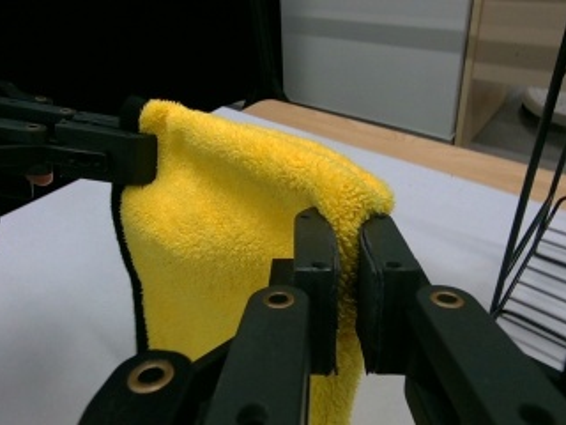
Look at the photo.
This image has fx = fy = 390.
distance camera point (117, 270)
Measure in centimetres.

38.1 centimetres from the camera.

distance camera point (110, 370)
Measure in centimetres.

29.6 centimetres from the camera.

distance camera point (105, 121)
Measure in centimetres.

18.4 centimetres from the camera.

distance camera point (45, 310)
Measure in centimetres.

35.4 centimetres from the camera.

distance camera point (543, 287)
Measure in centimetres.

29.1 centimetres from the camera.

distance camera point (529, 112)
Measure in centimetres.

170.0 centimetres from the camera.

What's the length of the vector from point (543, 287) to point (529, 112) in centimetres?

It's about 177.1 centimetres.

